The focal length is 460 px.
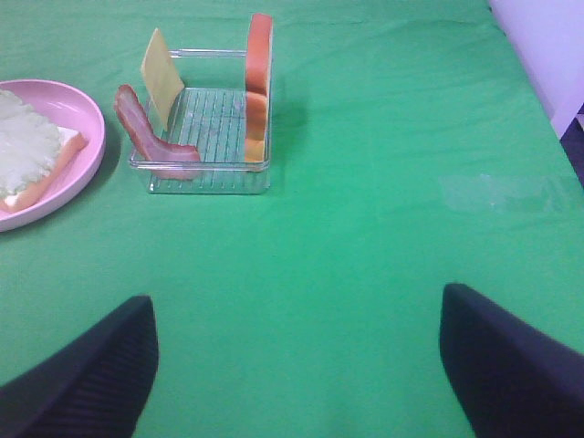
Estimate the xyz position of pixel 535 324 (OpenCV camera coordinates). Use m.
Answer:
(0.197, 0.098, 0.374)

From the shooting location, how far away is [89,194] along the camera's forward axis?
45.0 cm

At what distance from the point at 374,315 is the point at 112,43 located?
0.496 metres

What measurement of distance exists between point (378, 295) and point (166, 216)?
0.209 meters

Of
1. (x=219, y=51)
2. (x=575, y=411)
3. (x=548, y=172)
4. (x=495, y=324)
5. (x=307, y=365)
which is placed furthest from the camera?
(x=219, y=51)

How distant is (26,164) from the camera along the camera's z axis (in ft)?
1.431

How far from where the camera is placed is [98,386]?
0.087 meters

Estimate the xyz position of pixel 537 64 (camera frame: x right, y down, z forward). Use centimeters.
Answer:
(31.1, -17.6, 58.5)

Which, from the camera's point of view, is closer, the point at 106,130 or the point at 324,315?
the point at 324,315

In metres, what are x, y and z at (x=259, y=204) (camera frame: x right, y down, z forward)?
(-0.032, 0.002, 0.448)

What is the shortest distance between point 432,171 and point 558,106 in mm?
191

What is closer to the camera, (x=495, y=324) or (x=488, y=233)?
(x=495, y=324)

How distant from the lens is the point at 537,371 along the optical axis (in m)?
0.079

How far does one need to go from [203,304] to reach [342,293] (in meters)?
0.117

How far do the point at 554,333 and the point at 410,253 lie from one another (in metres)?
0.127

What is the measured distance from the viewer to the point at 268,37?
0.415 m

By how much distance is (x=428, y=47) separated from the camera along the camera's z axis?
24.86 inches

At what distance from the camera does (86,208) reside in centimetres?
43.9

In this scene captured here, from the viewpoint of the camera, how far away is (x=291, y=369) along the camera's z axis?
34.7cm

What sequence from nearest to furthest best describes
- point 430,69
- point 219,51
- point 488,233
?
point 488,233
point 219,51
point 430,69

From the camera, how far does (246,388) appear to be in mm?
338

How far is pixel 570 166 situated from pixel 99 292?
1.588 feet

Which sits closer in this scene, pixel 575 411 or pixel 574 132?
pixel 575 411
